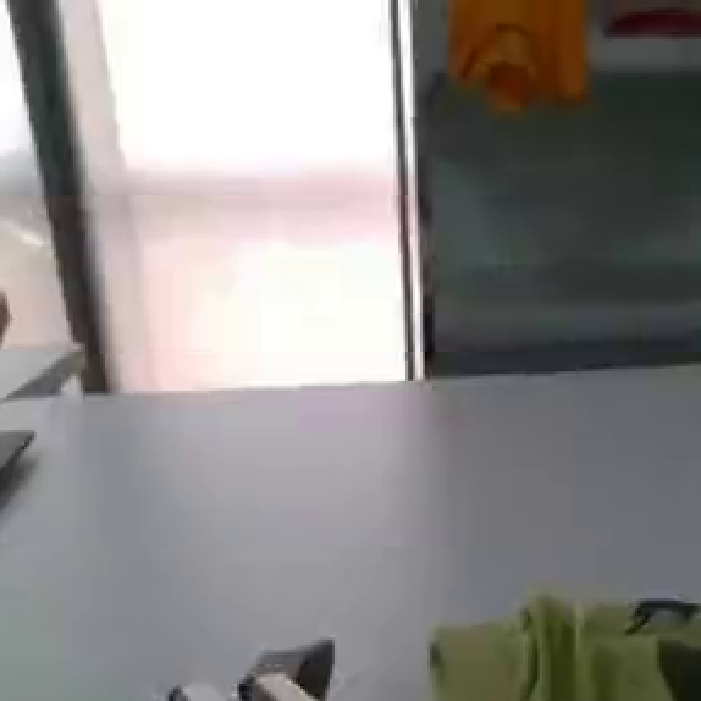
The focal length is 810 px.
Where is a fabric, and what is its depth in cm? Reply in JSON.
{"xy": [521, 42], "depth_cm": 103.3}
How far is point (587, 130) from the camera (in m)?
1.433
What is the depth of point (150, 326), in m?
1.731
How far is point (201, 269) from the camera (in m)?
1.695
